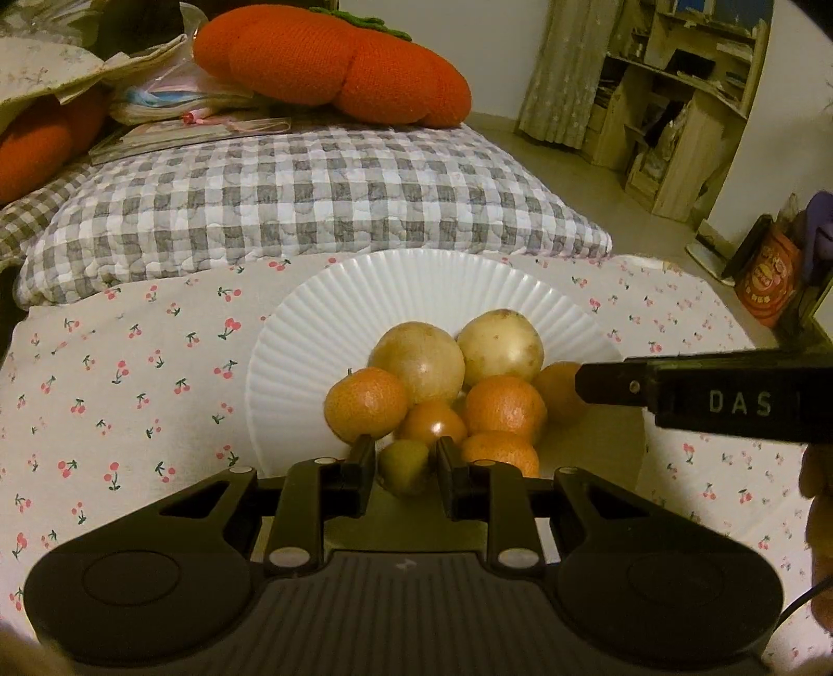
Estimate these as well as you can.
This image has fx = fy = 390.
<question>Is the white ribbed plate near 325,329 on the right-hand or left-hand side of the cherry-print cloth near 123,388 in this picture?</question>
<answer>Right.</answer>
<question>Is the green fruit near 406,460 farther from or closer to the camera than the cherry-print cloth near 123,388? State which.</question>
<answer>Closer.</answer>
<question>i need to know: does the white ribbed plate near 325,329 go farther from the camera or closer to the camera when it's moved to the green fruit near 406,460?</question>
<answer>Closer.</answer>
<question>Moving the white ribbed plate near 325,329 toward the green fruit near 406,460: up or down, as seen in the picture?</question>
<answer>Down.</answer>
